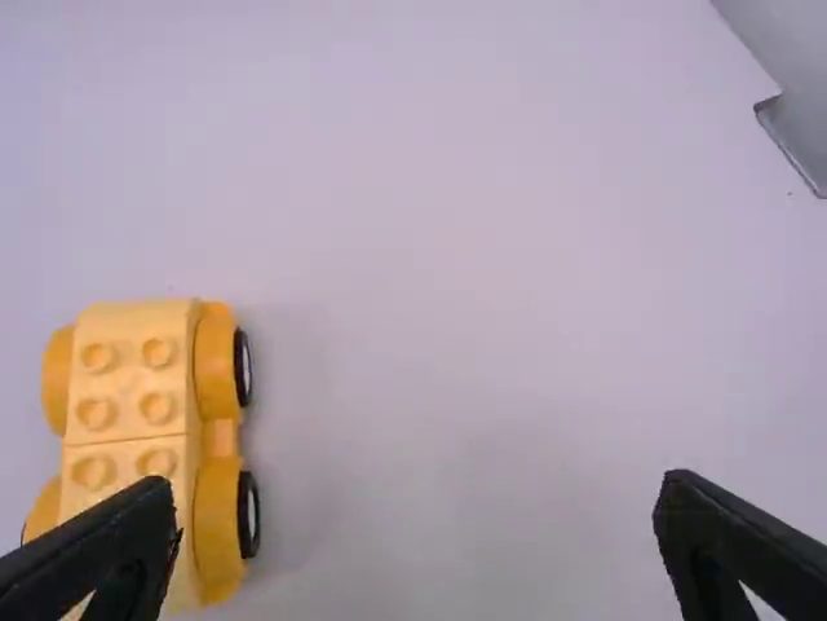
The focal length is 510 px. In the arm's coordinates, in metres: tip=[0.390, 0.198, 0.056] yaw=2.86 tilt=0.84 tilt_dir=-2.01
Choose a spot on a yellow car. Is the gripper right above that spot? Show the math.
Yellow car: at (147, 387)
Spot straight below the gripper: (374, 508)
Error right in the picture ≈ -0.070 m
Error up in the picture ≈ 0.032 m
Picture right, in the arm's axes = (cos(yaw), sin(yaw)) = (cos(2.86), sin(2.86)) = (-0.961, 0.278)
Picture up, in the arm's axes = (-sin(yaw), cos(yaw)) = (-0.278, -0.961)
Move = error right × picture right + error up × picture up = -0.070 × (-0.961, 0.278) + 0.032 × (-0.278, -0.961) = (0.058, -0.050) m
Goal = tip + move = (0.390, 0.198) + (0.058, -0.050) = (0.448, 0.148) m
Distance to move = √(0.058² + (-0.050)²) = 0.077 m
Lined up (within 0.02 m)? 0.077 ≥ 0.02, so no
